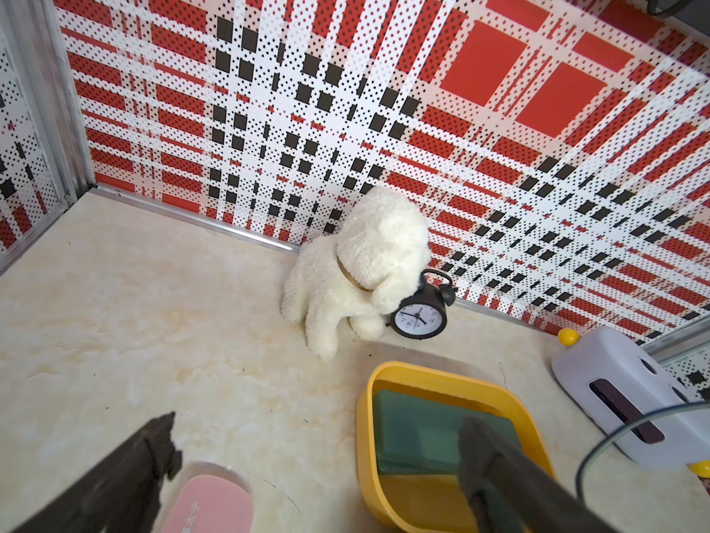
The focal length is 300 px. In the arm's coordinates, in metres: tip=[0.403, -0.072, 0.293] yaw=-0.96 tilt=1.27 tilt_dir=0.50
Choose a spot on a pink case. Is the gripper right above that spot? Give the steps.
Pink case: at (212, 507)
Going straight down, the gripper lands at: (216, 529)
Offset right in the image ≈ -0.008 m
Offset up in the image ≈ 0.013 m
Image right, in the arm's axes = (cos(yaw), sin(yaw)) = (cos(-0.96), sin(-0.96)) = (0.574, -0.819)
Image up, in the arm's axes = (-sin(yaw), cos(yaw)) = (0.819, 0.574)
Move = offset right × image right + offset up × image up = -0.008 × (0.574, -0.819) + 0.013 × (0.819, 0.574) = (0.006, 0.014) m
Target = tip + move = (0.403, -0.072) + (0.006, 0.014) = (0.409, -0.058) m
Length of the move = √(0.006² + 0.014²) = 0.015 m
Lined up (within 0.02 m)? 0.015 < 0.02, so yes
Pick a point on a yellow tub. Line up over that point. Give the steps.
Yellow tub: at (420, 504)
Going straight down, the gripper lands at: (216, 529)
Offset right in the image ≈ 0.224 m
Offset up in the image ≈ 0.025 m
Image right, in the arm's axes = (cos(yaw), sin(yaw)) = (cos(-0.96), sin(-0.96)) = (0.574, -0.819)
Image up, in the arm's axes = (-sin(yaw), cos(yaw)) = (0.819, 0.574)
Move = offset right × image right + offset up × image up = 0.224 × (0.574, -0.819) + 0.025 × (0.819, 0.574) = (0.149, -0.169) m
Target = tip + move = (0.403, -0.072) + (0.149, -0.169) = (0.552, -0.241) m
Length of the move = √(0.149² + (-0.169)²) = 0.225 m
Lined up before the move (within 0.02 m)? 0.225 ≥ 0.02, so no
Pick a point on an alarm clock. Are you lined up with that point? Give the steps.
Alarm clock: at (420, 319)
Going straight down, the gripper lands at: (216, 529)
Offset right in the image ≈ 0.263 m
Offset up in the image ≈ 0.248 m
Image right, in the arm's axes = (cos(yaw), sin(yaw)) = (cos(-0.96), sin(-0.96)) = (0.574, -0.819)
Image up, in the arm's axes = (-sin(yaw), cos(yaw)) = (0.819, 0.574)
Move = offset right × image right + offset up × image up = 0.263 × (0.574, -0.819) + 0.248 × (0.819, 0.574) = (0.354, -0.073) m
Target = tip + move = (0.403, -0.072) + (0.354, -0.073) = (0.757, -0.145) m
Length of the move = √(0.354² + (-0.073)²) = 0.361 m
Lined up (within 0.02 m)? 0.361 ≥ 0.02, so no
